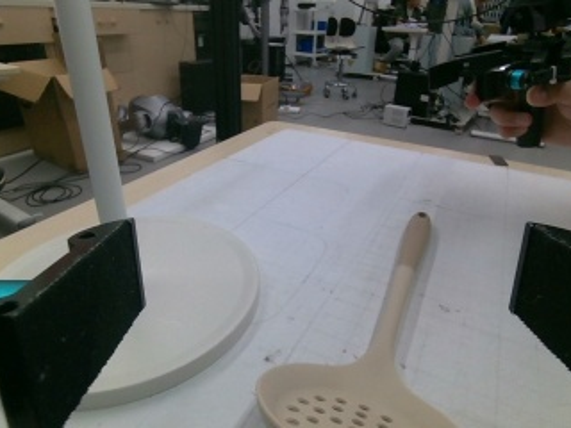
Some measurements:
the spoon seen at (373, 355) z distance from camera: 10.2 in
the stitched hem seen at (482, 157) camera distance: Not in view
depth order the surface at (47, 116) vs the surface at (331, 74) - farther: The surface at (331, 74)
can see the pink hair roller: Nope
